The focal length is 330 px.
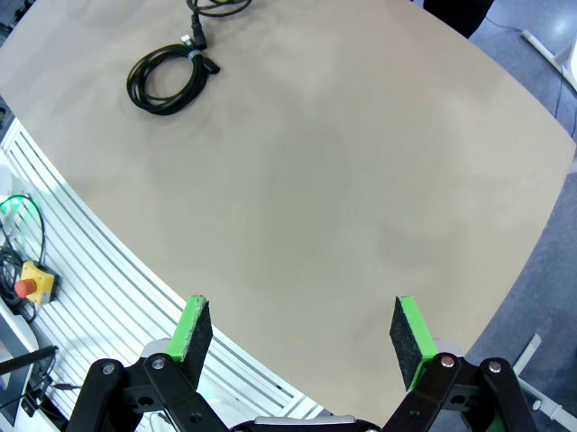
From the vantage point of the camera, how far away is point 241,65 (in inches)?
17.66

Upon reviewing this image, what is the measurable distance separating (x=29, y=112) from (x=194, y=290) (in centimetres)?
50.2

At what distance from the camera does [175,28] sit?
46.3 centimetres

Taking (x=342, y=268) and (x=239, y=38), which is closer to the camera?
(x=342, y=268)

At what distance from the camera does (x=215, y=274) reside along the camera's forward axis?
432 mm

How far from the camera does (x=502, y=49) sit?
1274mm

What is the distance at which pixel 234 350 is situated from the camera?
566mm

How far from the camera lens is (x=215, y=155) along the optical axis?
442 mm

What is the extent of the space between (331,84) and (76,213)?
1.905 ft

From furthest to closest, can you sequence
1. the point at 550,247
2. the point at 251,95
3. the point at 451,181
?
the point at 550,247 → the point at 251,95 → the point at 451,181

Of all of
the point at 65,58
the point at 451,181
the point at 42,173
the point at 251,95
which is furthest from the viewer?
the point at 42,173

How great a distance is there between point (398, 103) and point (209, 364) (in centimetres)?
55.3

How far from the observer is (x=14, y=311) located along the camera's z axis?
1.995ft

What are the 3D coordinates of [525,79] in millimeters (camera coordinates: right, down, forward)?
(1213, -738, 1261)

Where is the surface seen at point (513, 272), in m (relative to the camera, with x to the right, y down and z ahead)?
(0.330, 0.073, 0.402)

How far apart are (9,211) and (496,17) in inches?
88.36

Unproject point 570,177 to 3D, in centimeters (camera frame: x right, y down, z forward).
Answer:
(142.6, -22.8, 121.5)

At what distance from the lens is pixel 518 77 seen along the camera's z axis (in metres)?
1.265

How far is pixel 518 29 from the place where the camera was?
1.265 metres

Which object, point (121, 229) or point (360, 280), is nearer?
point (360, 280)

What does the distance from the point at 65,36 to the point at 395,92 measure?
2.148ft

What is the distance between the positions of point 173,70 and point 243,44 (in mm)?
118

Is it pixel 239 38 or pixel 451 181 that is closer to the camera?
pixel 451 181
